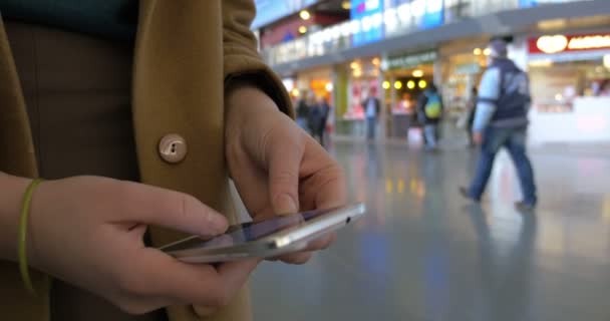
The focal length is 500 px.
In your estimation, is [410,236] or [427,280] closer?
[427,280]

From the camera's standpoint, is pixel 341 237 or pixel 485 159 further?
pixel 485 159

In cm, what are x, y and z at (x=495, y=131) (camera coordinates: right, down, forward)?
(205, -31, 536)

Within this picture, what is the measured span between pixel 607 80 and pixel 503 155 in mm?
4546

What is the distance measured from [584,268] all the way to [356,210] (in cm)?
306

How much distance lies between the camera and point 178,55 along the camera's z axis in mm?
830

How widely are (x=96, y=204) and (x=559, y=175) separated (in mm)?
8289

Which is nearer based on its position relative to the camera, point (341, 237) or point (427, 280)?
point (427, 280)

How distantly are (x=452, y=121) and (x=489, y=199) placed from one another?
1115 cm

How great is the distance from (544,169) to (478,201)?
389cm

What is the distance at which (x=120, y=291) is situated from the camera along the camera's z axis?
549mm

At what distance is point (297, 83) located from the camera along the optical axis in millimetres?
29719

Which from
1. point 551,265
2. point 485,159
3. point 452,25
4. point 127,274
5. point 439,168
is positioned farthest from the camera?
point 452,25

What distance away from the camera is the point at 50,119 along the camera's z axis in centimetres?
76

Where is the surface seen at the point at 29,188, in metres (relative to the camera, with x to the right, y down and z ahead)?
(-0.31, 0.03, 0.56)

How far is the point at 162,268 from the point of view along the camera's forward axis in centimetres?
53

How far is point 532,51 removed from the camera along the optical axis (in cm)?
1416

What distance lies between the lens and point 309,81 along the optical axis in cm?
2839

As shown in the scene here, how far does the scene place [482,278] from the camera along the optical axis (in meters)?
2.93

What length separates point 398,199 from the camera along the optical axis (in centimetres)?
562

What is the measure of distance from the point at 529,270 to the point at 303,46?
25.3m

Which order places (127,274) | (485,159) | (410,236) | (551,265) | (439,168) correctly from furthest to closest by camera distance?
(439,168) > (485,159) > (410,236) > (551,265) > (127,274)

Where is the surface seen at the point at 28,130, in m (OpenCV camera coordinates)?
(-0.37, -0.04, 0.67)
